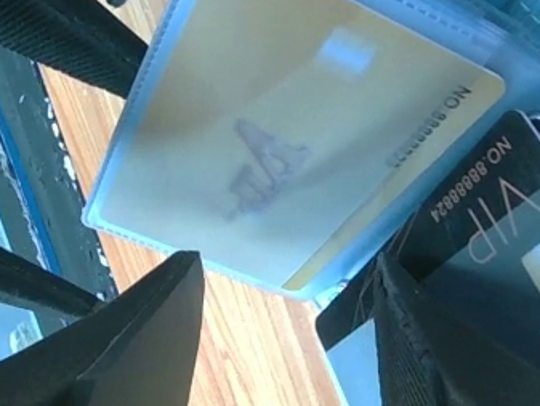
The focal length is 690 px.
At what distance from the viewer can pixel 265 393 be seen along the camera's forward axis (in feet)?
0.761

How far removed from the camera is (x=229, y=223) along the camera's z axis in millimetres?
155

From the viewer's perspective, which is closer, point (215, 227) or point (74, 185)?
point (215, 227)

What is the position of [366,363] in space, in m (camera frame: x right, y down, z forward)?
(0.023, 0.038, 0.163)

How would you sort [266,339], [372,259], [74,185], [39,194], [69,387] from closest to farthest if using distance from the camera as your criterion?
[69,387] → [372,259] → [266,339] → [74,185] → [39,194]

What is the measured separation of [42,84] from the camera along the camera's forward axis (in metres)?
0.315

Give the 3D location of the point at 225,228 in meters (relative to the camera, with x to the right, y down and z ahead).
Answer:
(-0.010, 0.006, 0.157)

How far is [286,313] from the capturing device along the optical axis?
0.210 metres

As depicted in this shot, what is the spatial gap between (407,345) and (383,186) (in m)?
0.051

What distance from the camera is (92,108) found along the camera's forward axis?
11.00 inches

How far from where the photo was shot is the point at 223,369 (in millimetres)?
250

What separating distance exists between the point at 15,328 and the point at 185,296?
1.184 ft

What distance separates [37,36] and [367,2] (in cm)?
7.2

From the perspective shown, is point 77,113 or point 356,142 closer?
point 356,142

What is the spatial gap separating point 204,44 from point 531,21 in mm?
57

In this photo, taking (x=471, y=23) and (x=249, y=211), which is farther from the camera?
(x=249, y=211)

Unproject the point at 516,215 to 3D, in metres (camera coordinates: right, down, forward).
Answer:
(0.044, 0.002, 0.119)

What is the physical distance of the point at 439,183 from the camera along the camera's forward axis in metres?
0.135

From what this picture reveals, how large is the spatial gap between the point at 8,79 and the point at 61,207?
7.0cm

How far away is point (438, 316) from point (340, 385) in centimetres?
7.4

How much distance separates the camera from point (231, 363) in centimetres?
24.5

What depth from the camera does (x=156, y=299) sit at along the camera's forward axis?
0.114 m

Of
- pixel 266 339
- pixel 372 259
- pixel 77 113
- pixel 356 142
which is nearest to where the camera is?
pixel 356 142
